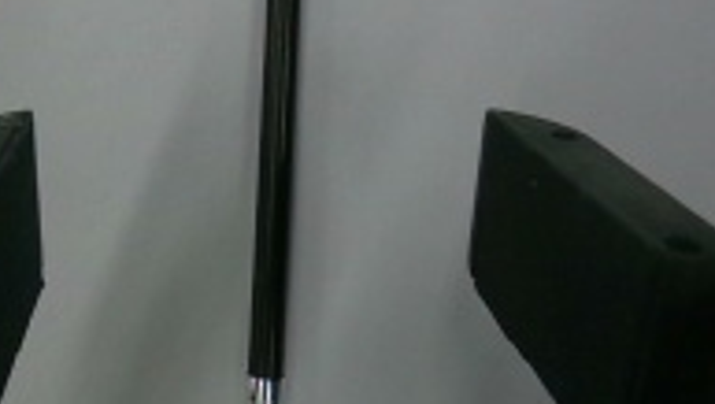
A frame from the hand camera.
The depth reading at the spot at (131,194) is 5.4 inches.
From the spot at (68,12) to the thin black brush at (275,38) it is 1.5 inches.
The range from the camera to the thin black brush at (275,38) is 5.4 inches.
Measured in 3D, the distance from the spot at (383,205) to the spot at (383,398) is 1.3 inches.
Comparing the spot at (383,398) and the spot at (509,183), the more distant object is the spot at (383,398).
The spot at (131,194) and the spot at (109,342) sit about 1.0 inches from each other.
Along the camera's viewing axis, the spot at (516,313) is 3.9 inches out.
